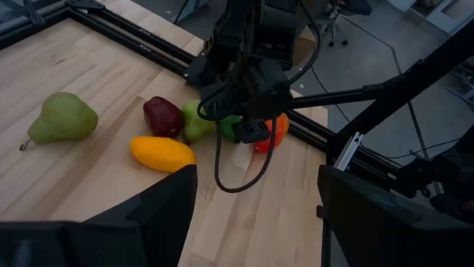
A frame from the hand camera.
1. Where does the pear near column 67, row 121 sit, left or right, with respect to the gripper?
It's left for the pear near column 67, row 121.
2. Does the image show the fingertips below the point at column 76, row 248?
No.
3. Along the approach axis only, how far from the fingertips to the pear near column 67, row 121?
9.8 in.
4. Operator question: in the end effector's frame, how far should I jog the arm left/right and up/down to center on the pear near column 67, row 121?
Go 10.7 in to the left and 1.9 in down.
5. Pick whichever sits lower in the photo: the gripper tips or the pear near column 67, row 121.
In the photo, the gripper tips appear lower than the pear near column 67, row 121.
